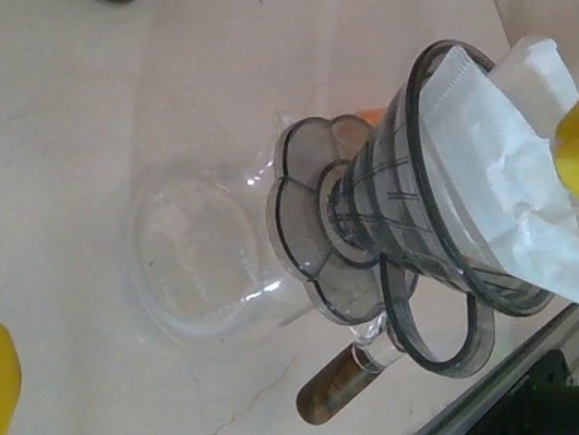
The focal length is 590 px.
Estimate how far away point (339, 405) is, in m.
0.301
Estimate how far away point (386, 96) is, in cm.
52.7
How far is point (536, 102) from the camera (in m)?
0.188
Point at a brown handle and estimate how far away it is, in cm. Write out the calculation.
Pixel: (342, 378)
Edges: (320, 370), (348, 401)
Apparent span = sqrt((348 - 320)^2 + (401 - 370)^2) = 42 px
Physical span ≈ 2.0 cm
Distance = focal length * physical span / apparent span = 590 * 2.0 / 42 = 28.1 cm
